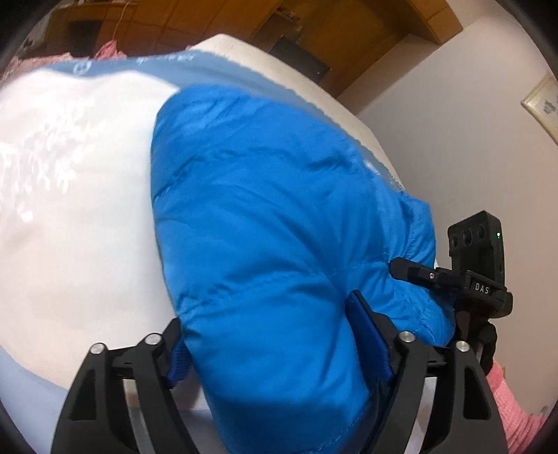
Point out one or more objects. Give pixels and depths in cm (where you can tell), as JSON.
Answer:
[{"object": "jacket", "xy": [264, 251], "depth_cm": 8.8}, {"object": "bed", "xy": [70, 217]}]

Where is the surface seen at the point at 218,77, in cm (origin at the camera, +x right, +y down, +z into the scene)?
(-11.4, -29.1, 29.6)

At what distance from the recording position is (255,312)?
7.8cm

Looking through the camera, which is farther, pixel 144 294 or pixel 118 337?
pixel 144 294

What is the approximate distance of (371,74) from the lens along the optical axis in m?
1.741

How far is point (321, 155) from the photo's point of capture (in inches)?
5.23

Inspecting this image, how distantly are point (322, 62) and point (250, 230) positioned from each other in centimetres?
161.1

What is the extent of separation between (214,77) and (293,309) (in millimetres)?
396

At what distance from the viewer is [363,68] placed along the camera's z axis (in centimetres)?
179.3

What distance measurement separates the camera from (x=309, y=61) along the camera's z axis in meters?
1.088

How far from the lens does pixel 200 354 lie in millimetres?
75

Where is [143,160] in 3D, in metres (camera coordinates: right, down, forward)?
(-0.122, -0.069, 0.153)

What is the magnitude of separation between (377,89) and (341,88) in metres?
0.550

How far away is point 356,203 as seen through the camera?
0.430 ft

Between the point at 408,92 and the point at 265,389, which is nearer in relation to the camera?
the point at 265,389

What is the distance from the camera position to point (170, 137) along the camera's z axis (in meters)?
0.124

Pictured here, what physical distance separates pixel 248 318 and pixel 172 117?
0.154 meters

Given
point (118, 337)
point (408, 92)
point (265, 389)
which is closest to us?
point (265, 389)
